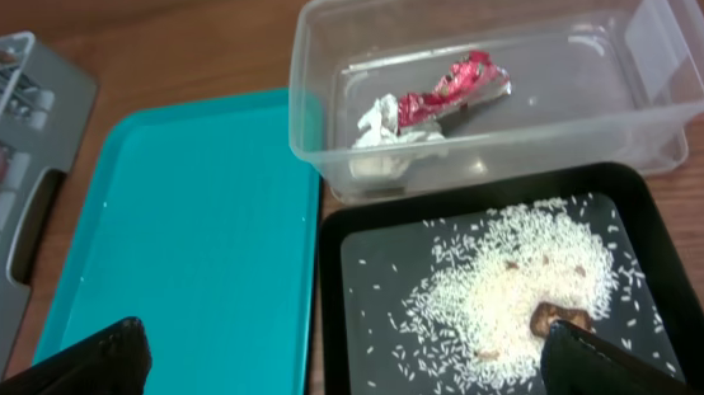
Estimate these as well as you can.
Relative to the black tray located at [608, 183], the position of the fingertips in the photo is lower.
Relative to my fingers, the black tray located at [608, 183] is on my right.
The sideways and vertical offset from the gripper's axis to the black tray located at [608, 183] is 225 mm right and 69 mm down.
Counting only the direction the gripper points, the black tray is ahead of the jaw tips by 251 mm.
